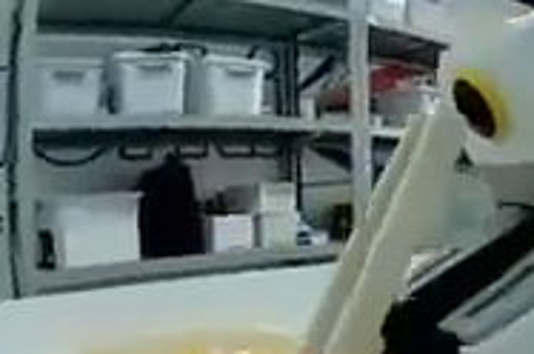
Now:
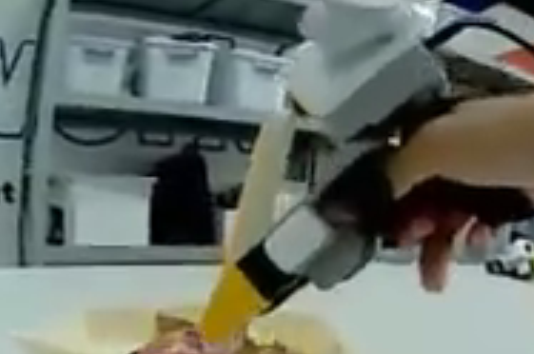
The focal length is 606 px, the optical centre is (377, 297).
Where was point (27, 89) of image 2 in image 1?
[4, 116]
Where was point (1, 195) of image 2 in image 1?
out of view
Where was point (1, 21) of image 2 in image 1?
out of view
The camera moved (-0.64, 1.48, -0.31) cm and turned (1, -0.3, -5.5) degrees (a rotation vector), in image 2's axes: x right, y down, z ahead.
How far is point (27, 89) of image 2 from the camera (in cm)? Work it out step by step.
Match in image 1: (4, 116)
Lens distortion: too large to triangulate
Depth by eye ~ 223.7 cm
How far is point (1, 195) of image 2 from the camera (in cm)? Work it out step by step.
Match in image 1: out of view, so can't triangulate
Depth by eye ~ 225.2 cm
